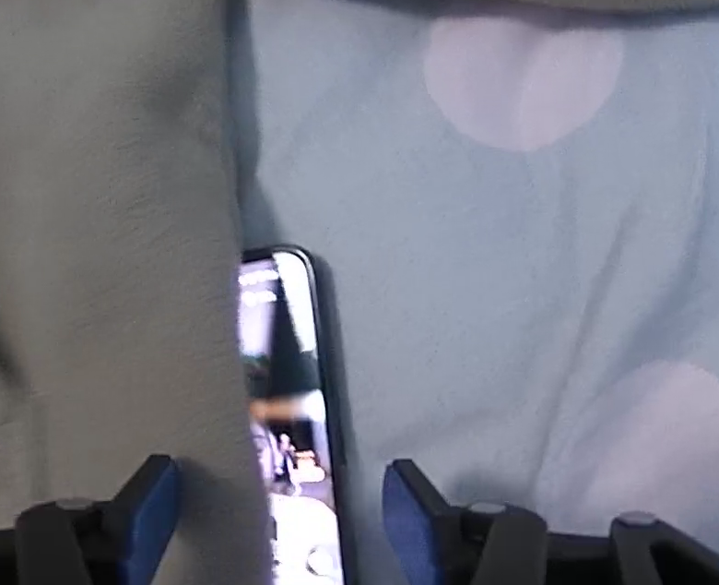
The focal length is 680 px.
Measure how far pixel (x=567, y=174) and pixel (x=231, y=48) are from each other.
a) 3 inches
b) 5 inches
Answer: b) 5 inches
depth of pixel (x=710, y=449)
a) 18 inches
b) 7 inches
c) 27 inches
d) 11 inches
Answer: b) 7 inches
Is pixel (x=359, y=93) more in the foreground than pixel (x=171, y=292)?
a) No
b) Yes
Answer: a) No
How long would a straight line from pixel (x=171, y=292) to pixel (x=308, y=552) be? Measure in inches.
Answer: 3 inches
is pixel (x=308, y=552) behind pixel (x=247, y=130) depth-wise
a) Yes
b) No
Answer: b) No
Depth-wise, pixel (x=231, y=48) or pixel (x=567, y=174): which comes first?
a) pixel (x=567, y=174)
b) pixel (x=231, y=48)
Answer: a) pixel (x=567, y=174)
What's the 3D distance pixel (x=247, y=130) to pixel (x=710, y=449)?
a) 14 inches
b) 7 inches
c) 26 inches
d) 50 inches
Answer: b) 7 inches
